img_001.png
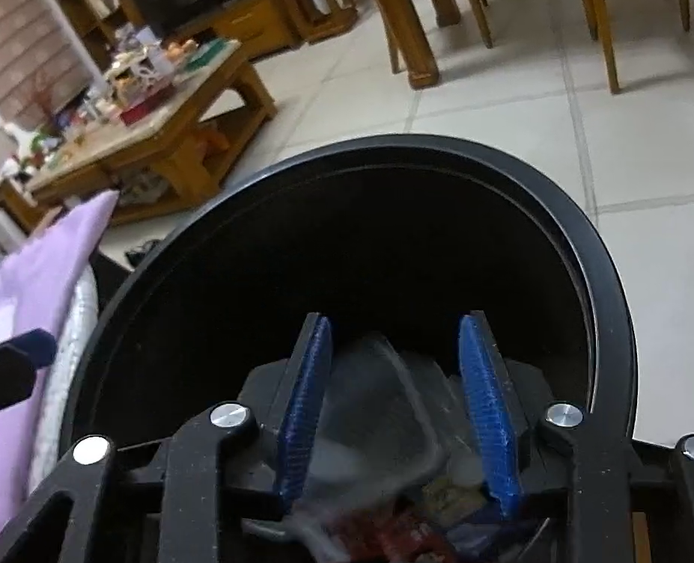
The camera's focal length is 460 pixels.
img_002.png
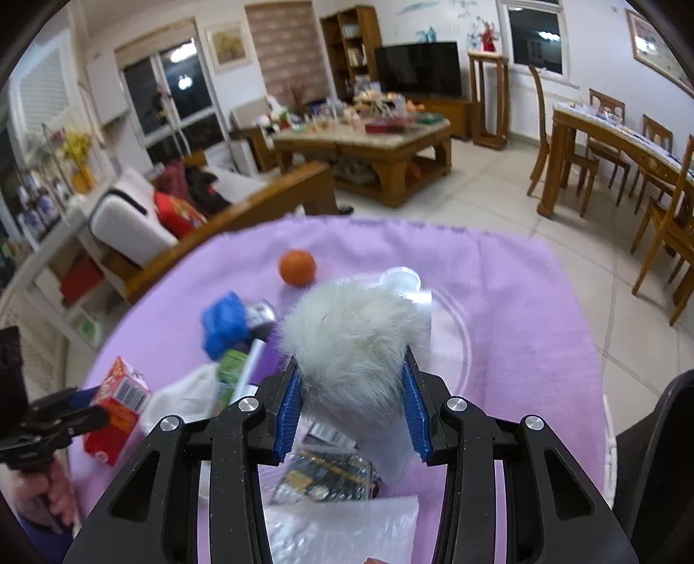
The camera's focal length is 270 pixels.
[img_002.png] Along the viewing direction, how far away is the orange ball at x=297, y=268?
255 millimeters
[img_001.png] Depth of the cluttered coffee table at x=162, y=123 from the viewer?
1647 millimeters
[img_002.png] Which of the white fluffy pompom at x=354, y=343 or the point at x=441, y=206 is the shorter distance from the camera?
the white fluffy pompom at x=354, y=343
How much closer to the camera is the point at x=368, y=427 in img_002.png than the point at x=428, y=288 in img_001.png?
178 millimeters
